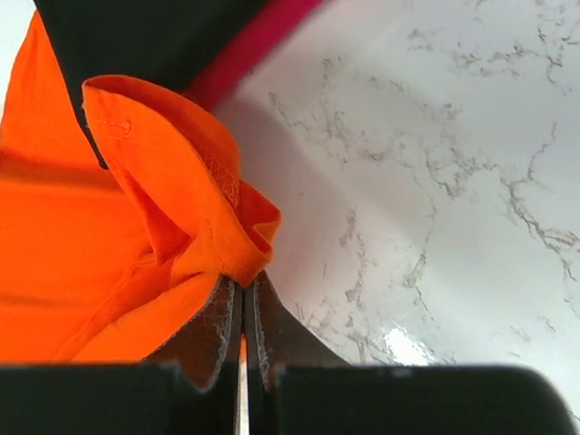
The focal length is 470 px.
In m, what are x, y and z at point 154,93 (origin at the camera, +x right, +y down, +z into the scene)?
(-0.051, -0.047, 0.173)

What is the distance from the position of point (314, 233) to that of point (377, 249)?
30mm

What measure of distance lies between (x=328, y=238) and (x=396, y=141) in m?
0.05

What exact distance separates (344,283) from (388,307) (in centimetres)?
2.2

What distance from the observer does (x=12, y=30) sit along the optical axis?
342 mm

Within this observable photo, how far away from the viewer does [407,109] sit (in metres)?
0.20

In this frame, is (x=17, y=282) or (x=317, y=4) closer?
(x=317, y=4)

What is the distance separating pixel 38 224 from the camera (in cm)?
29.7

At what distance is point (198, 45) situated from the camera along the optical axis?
188 mm

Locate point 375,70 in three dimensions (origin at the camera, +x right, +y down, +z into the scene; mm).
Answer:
(36, -62, 202)

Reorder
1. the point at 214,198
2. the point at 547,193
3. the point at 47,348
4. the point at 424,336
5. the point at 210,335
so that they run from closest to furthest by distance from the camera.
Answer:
1. the point at 210,335
2. the point at 214,198
3. the point at 547,193
4. the point at 424,336
5. the point at 47,348

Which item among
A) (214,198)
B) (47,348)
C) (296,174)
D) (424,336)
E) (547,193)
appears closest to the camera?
(214,198)

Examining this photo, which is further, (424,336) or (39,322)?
(39,322)

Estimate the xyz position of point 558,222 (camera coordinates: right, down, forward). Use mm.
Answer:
(94, 2, 172)

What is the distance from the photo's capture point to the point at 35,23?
309 mm

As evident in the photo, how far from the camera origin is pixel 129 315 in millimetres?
230

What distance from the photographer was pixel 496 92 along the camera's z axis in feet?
0.59

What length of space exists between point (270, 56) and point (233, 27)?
0.04 metres

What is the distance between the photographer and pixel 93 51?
0.699 ft

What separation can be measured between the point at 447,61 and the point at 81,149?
21.1 centimetres

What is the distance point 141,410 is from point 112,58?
207mm

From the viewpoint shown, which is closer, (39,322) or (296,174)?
(296,174)

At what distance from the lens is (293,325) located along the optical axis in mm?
97
